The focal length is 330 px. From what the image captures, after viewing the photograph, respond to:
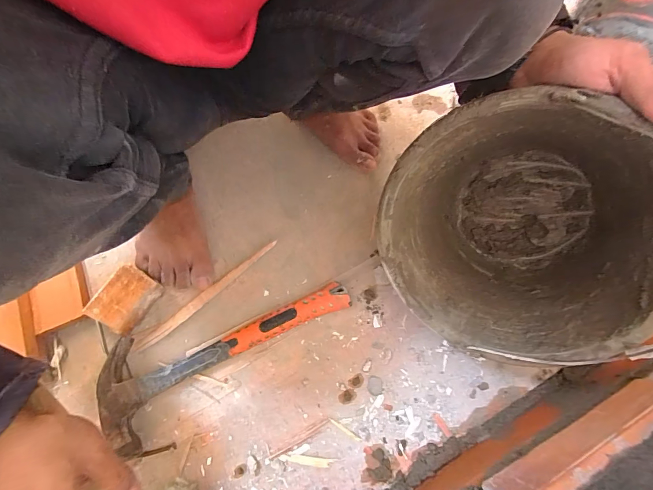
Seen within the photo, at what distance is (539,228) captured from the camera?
411mm

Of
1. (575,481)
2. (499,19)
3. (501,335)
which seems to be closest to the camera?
(499,19)

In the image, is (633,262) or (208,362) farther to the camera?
(208,362)

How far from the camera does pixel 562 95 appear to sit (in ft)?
0.78

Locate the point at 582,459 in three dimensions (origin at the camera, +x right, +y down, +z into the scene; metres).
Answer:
(0.212, 0.178, 0.273)

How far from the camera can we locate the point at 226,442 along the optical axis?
37.9cm

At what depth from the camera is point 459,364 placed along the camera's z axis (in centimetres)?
41.6

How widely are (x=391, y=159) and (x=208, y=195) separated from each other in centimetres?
28.3

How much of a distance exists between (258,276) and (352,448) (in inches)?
9.33

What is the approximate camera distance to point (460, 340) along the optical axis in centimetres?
33.5

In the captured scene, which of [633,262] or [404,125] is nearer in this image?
[633,262]

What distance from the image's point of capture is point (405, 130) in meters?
0.54

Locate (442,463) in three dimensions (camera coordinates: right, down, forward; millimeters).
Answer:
(130, 245, 369)

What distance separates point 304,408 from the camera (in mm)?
392

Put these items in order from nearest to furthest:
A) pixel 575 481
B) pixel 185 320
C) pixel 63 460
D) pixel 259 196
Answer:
pixel 63 460 < pixel 575 481 < pixel 185 320 < pixel 259 196

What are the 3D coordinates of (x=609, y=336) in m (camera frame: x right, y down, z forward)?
(0.234, 0.076, 0.273)

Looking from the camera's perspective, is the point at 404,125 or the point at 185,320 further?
the point at 404,125

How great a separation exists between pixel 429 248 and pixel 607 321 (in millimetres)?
180

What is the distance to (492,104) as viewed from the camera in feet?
0.89

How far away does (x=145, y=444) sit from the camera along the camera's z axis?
0.37m

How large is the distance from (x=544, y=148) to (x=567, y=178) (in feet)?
0.14

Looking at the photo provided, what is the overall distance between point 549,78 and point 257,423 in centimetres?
43.7
